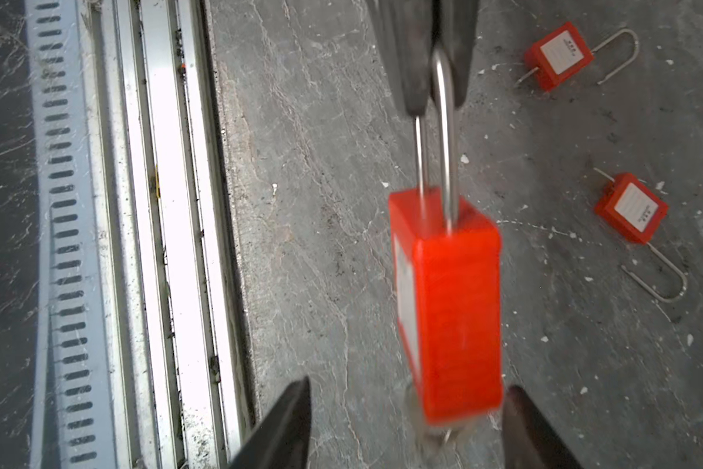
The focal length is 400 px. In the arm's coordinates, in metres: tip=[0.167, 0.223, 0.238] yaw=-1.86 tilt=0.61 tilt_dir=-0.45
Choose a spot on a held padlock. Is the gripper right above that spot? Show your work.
Held padlock: at (448, 307)
Going straight down, the gripper lands at: (370, 283)
Error right in the image: about 0.009 m
Error up in the image: about 0.022 m (as if seen from straight overhead; perspective puts the point's pixel below the landing spot)
Image right, in the arm's axes = (cos(yaw), sin(yaw)) = (cos(-1.86), sin(-1.86)) = (-0.285, -0.958)
Image up, in the arm's axes = (-sin(yaw), cos(yaw)) = (0.958, -0.285)
Move = error right * image right + error up * image up = 0.009 * (-0.285, -0.958) + 0.022 * (0.958, -0.285) = (0.019, -0.015) m
Target = tip + move = (0.167, 0.223) + (0.019, -0.015) = (0.186, 0.208) m
Length of the move = sqrt(0.019^2 + (-0.015)^2) = 0.024 m
Lined up (within 0.02 m)? 0.024 >= 0.02, so no
